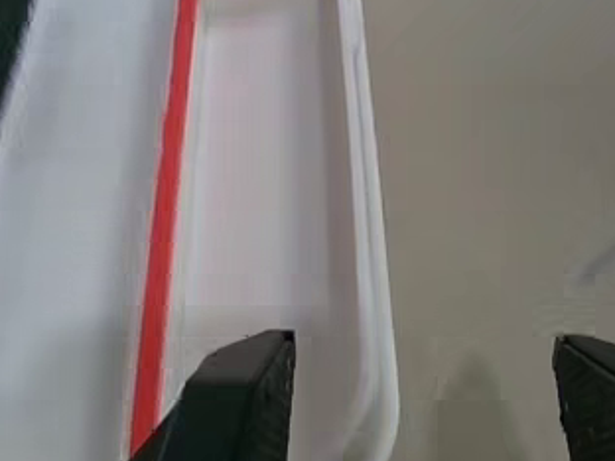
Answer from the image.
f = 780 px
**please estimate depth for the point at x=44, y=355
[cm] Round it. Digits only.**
15

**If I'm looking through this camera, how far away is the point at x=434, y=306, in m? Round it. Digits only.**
0.14

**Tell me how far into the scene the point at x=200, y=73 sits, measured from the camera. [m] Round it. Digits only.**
0.20

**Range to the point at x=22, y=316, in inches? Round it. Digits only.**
6

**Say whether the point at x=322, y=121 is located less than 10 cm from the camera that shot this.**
No

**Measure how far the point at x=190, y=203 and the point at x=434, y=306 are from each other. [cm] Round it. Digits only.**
6

